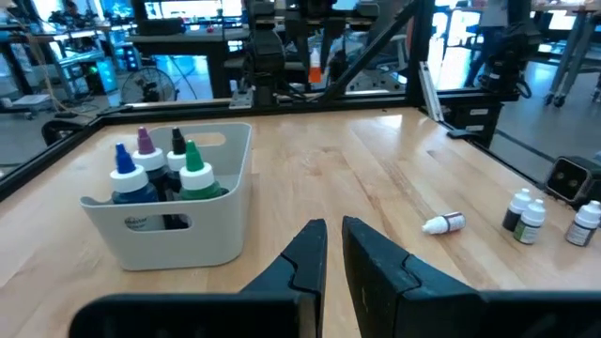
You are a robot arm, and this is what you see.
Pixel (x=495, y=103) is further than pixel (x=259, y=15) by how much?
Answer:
Pixel (x=495, y=103) is 361 millimetres farther back.
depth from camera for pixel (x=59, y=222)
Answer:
It's 367 millimetres away.
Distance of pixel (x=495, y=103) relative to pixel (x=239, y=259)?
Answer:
Around 778 millimetres, point to point.
